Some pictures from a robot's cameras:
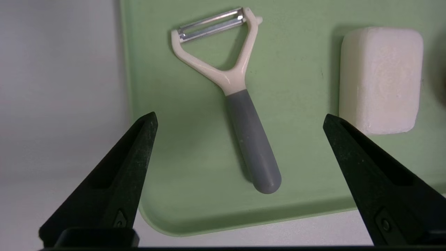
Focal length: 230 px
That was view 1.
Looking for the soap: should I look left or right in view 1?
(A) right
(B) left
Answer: (A)
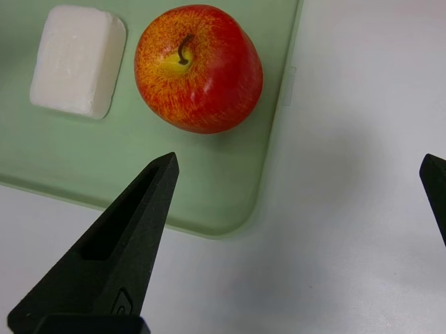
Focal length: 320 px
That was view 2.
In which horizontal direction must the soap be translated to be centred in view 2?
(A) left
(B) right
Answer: (B)
